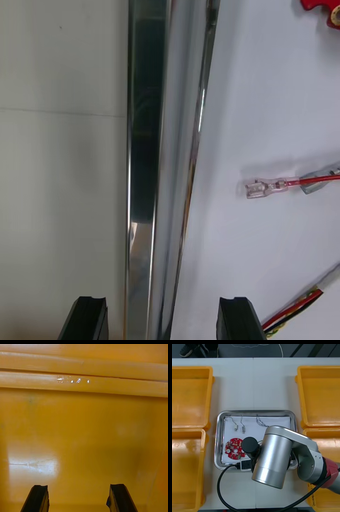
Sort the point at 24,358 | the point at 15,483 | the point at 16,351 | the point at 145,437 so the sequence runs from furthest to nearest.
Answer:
the point at 15,483, the point at 145,437, the point at 16,351, the point at 24,358

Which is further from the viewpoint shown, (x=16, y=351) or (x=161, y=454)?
(x=161, y=454)

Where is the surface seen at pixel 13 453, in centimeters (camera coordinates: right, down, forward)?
(-12.0, 4.4, 23.1)

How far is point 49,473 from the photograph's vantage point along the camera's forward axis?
0.818ft

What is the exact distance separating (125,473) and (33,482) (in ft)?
0.565

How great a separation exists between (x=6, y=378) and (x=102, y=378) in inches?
3.70

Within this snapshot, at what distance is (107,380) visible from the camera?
133mm

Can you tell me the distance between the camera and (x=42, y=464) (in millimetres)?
242

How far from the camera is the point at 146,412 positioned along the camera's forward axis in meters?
0.215

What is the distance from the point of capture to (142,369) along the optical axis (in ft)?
0.429

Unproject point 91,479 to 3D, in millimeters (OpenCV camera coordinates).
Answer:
(14, 97, 259)

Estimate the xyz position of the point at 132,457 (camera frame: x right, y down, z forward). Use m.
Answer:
(0.086, 0.052, 0.244)

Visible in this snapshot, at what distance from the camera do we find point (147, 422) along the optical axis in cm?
22.1

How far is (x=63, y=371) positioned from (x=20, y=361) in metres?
0.040

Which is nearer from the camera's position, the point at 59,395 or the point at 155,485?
the point at 59,395

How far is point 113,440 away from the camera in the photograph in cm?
23.0

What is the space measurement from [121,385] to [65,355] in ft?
0.306

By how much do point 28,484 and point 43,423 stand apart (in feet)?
0.421

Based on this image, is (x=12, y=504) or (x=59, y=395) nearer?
(x=59, y=395)

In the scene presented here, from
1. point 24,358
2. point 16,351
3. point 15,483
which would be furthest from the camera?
point 15,483

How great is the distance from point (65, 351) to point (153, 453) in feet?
0.709

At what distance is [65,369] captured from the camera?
12.8cm

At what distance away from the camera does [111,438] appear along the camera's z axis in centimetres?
22.8
